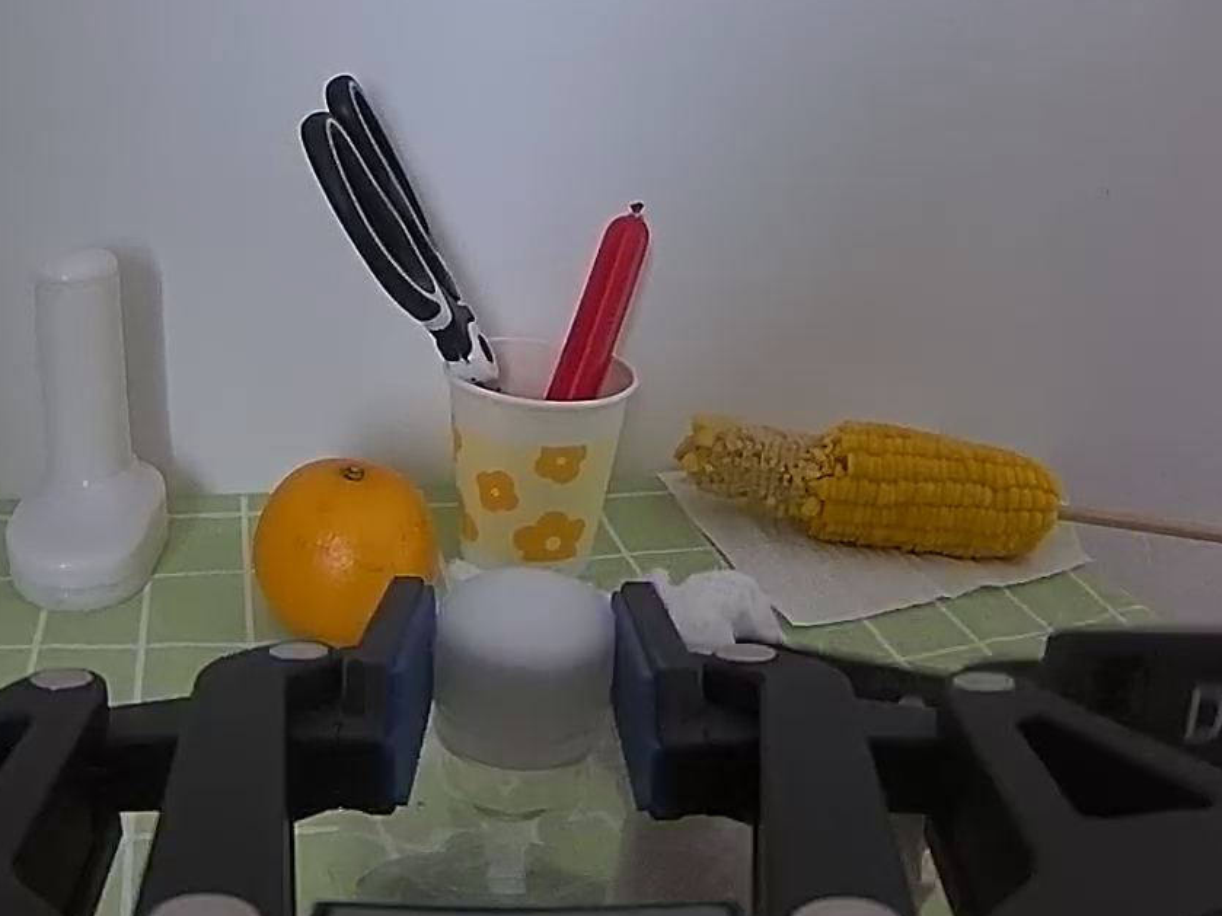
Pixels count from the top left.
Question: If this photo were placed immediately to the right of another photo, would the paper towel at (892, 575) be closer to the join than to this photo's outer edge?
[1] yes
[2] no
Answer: [2] no

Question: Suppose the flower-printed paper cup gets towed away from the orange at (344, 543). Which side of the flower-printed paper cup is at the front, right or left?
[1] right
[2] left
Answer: [1] right

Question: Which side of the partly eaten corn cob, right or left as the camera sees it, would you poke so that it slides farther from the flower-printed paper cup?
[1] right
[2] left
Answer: [2] left

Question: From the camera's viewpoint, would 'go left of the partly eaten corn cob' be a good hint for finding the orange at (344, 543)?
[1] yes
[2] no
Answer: [1] yes

